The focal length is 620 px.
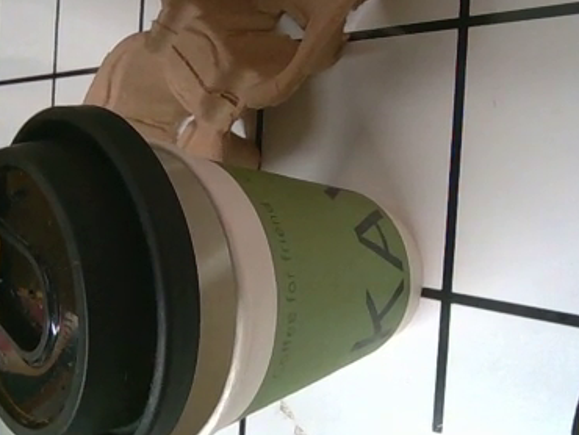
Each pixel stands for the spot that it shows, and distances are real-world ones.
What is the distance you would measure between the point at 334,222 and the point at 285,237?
0.096ft

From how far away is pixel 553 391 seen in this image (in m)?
0.206

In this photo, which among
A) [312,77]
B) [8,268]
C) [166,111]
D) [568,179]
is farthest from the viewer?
[166,111]

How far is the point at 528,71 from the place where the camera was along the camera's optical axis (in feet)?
0.683

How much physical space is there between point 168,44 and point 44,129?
13.3 cm

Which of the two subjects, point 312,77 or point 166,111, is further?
point 166,111

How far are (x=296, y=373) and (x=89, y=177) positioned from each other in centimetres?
8.2

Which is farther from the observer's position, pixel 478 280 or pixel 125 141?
pixel 478 280

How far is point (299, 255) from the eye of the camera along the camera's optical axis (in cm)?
16.9

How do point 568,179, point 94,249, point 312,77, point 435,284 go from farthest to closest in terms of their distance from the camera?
point 312,77
point 435,284
point 568,179
point 94,249

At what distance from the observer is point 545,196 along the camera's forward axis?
0.206 m

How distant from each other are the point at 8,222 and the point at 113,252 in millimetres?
44

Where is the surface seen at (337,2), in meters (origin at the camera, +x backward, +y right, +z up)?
(-0.204, 0.016, 0.072)

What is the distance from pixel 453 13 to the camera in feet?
0.739

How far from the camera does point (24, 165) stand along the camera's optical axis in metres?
0.137

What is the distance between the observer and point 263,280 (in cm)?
15.4

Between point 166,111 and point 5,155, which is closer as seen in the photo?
point 5,155

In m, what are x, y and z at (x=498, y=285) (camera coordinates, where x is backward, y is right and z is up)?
(-0.217, 0.072, -0.023)

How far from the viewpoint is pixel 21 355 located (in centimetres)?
14.6

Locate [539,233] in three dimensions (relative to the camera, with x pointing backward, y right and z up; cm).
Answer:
(-20.7, 8.2, -0.5)

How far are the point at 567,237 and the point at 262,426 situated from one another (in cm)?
16.3

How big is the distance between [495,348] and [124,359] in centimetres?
14.0

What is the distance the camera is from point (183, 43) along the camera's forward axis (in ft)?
0.843
